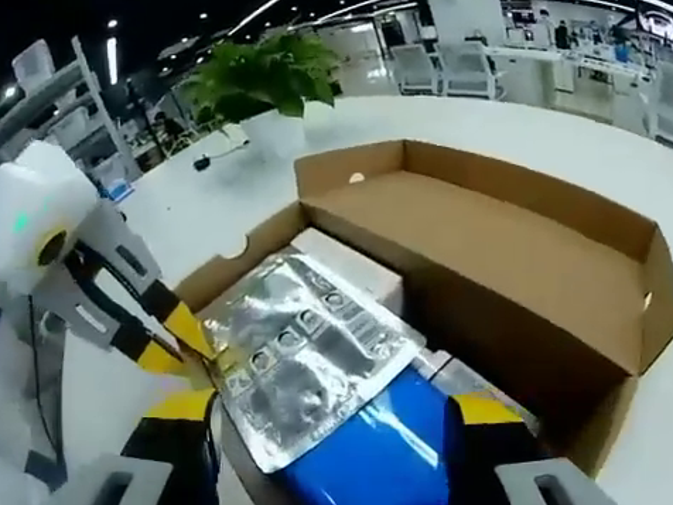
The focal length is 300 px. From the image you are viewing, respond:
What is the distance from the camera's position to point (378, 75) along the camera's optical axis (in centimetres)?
442.4

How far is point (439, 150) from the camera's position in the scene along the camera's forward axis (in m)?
0.305

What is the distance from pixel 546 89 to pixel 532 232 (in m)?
3.192

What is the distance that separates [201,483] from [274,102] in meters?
0.636

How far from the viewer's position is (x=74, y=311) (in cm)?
12.9

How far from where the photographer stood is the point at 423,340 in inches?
6.32

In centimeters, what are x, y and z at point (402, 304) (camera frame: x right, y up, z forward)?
(4.7, -3.7, 20.8)

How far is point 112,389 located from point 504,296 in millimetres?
410

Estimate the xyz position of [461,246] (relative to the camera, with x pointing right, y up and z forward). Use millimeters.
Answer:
(81, 4, 182)

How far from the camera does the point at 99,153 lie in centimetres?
192.7

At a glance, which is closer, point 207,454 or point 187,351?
point 207,454

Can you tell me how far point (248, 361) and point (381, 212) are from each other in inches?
5.93

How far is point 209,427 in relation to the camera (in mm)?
72

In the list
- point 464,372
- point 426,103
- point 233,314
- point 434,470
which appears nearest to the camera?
point 434,470

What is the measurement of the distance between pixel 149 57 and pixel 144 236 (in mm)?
4988

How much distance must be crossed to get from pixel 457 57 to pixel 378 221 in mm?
2863

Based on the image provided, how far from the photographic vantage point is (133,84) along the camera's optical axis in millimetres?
1877

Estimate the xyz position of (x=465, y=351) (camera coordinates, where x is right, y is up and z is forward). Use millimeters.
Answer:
(86, -64, 176)

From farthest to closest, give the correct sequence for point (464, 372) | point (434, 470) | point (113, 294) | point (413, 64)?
point (413, 64) > point (113, 294) > point (464, 372) > point (434, 470)

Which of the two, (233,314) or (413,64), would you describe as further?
(413,64)

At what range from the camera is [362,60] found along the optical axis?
14.791ft

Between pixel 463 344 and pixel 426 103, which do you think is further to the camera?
pixel 426 103

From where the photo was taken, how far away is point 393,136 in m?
0.611
